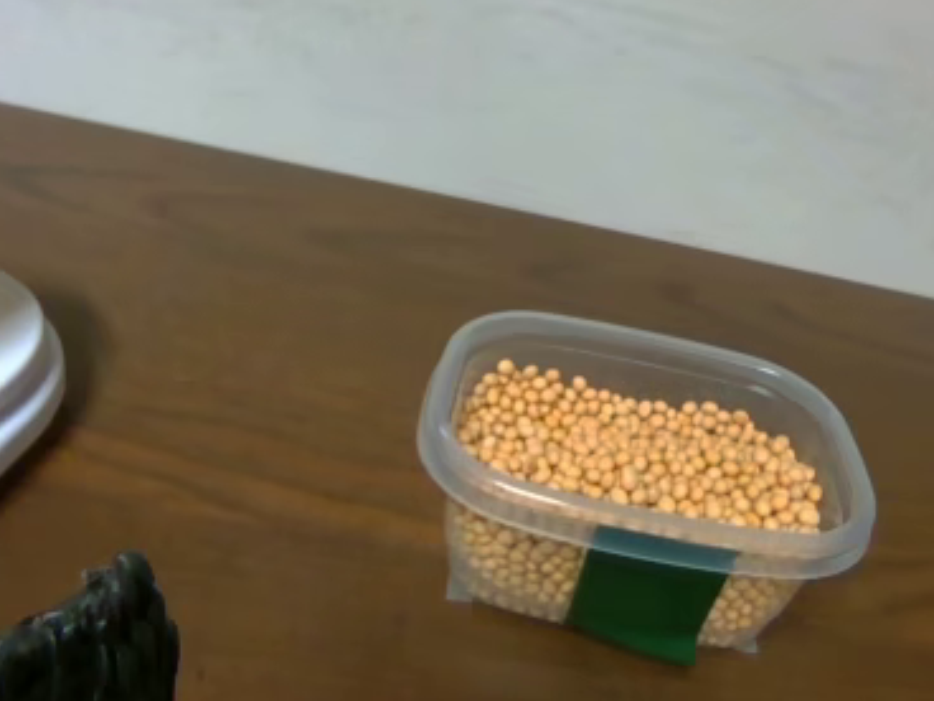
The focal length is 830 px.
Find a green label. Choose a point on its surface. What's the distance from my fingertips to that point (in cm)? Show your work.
Where the fingertips would meet: at (563, 648), depth: about 9.5 cm
Green label: at (643, 600), depth: about 27.7 cm
Forward = object depth - fingertip depth = 27.7 - 9.5 = 18.2 cm
Right of the fingertips: about 2.6 cm
Down from the fingertips: about 5.1 cm
Straight-line distance = sqrt(forward^2 + right^2 + down^2) = sqrt(18.2^2 + 2.6^2 + 5.1^2) = 19.1 cm
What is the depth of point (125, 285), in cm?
43.4
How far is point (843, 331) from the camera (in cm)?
54.2
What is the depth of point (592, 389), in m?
0.343
